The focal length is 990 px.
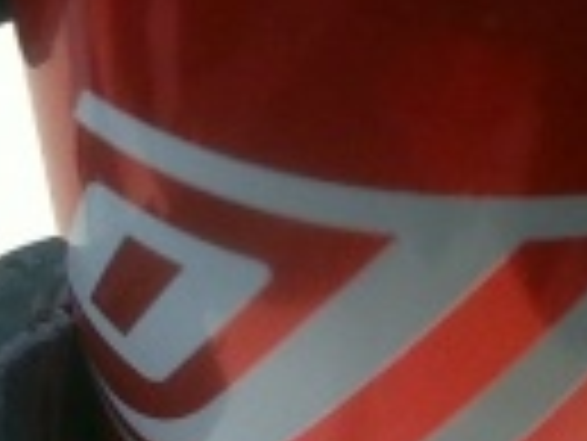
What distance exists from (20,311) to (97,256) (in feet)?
0.056

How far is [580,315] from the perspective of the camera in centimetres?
6.2

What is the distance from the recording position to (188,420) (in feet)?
0.238

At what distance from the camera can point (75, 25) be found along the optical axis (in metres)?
0.058

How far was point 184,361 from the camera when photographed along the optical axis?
6.9cm

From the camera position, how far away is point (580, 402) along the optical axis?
6.7cm

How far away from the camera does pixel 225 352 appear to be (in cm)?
6.6

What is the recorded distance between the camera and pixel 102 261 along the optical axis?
0.069 metres

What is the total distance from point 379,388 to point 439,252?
12mm

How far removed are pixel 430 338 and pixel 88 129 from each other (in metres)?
0.025

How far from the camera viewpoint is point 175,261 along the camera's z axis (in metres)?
0.064

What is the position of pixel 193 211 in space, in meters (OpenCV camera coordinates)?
(-0.006, -0.001, 0.060)

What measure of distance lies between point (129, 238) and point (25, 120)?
533 millimetres

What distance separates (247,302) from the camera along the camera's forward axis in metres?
0.063

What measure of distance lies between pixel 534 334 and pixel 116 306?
0.096 ft

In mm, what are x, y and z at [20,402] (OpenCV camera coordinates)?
(-21, 14, 76)

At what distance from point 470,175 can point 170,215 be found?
19mm

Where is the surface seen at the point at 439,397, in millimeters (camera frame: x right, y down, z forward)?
(10, 12, 65)
